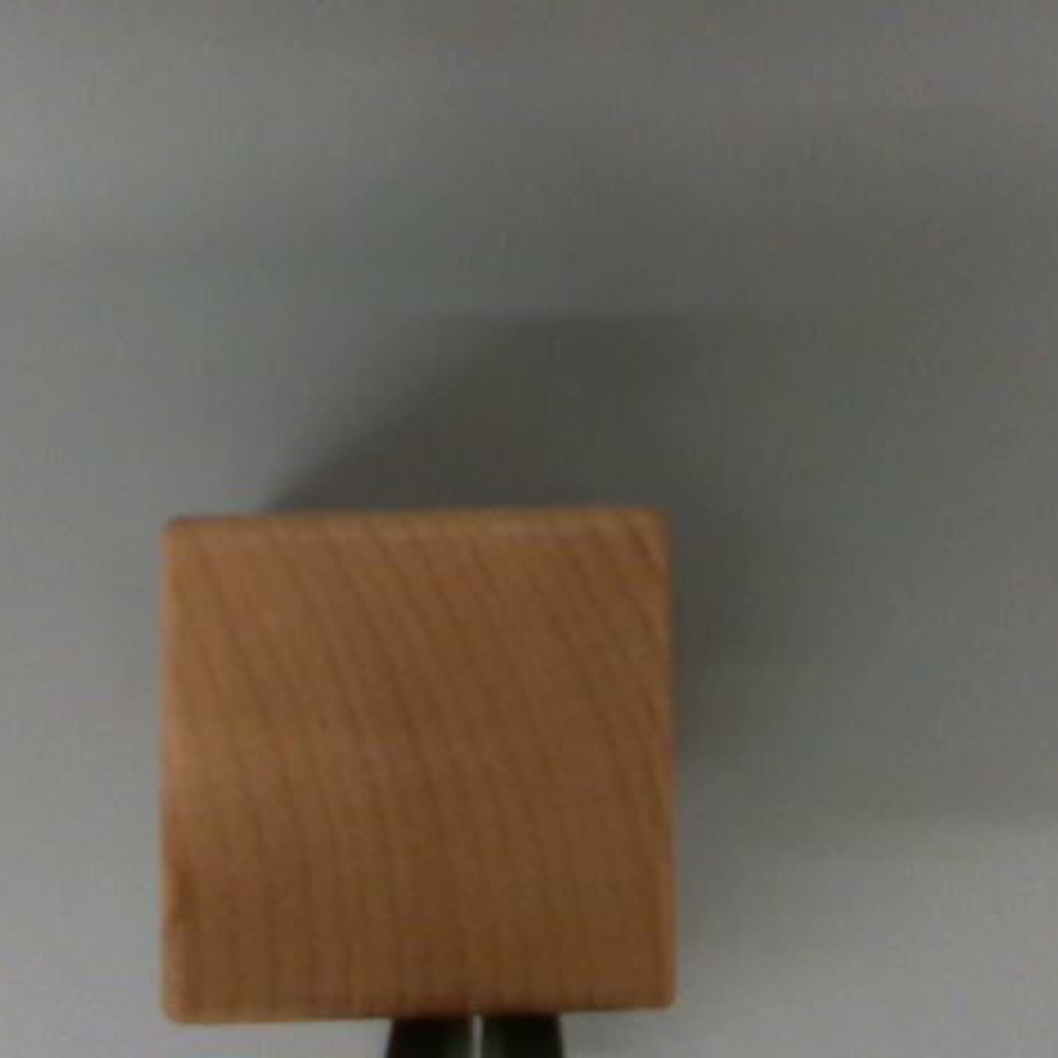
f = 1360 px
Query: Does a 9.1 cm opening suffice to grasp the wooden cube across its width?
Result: Yes
